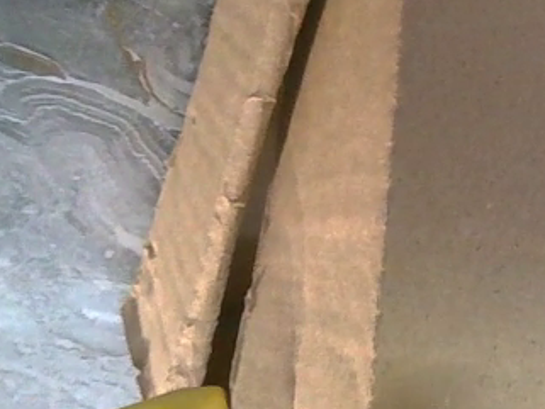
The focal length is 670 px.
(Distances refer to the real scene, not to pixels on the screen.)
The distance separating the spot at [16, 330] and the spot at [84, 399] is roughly 33 mm.
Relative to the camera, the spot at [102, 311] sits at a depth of 205 mm.
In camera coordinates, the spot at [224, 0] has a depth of 165 mm.
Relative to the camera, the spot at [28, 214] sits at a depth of 186 mm.
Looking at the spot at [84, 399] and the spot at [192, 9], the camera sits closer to the spot at [192, 9].
